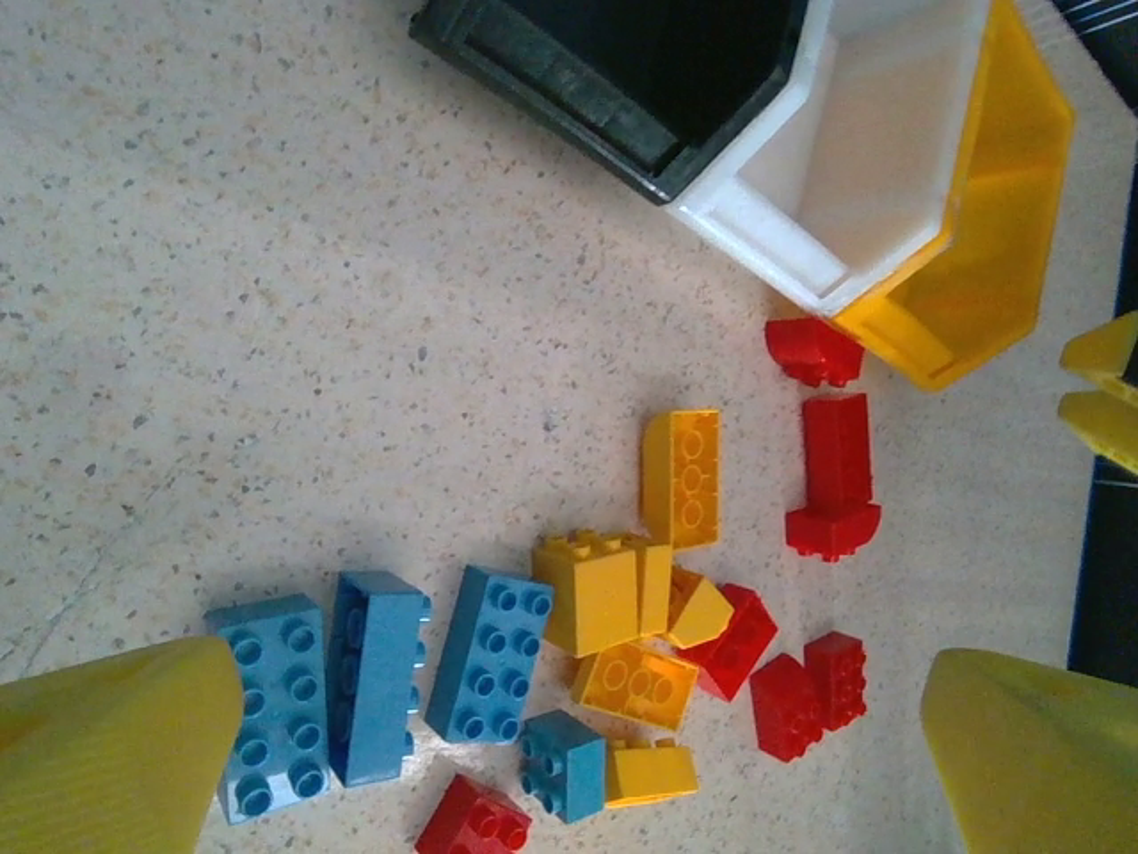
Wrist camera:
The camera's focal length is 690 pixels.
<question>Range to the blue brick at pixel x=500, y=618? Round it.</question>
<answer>26 centimetres</answer>
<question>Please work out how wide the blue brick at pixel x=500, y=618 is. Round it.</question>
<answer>4 centimetres</answer>
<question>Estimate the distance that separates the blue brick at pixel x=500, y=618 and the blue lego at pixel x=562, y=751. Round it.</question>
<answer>6 centimetres</answer>
